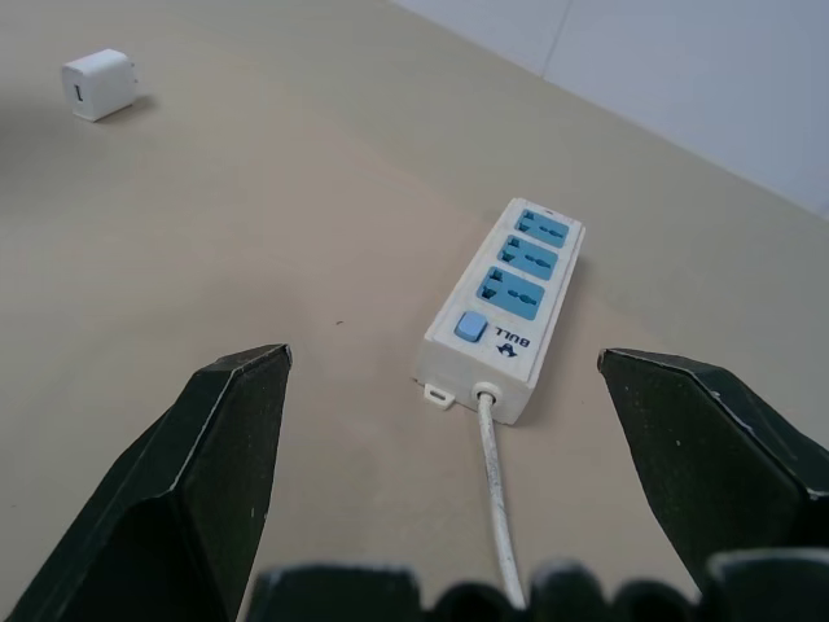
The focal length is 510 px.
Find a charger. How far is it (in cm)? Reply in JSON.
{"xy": [99, 83], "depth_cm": 34.8}
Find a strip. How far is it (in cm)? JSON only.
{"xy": [508, 309], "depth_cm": 26.4}
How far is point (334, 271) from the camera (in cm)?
31.6
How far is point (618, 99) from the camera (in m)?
0.569
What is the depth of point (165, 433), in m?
0.065
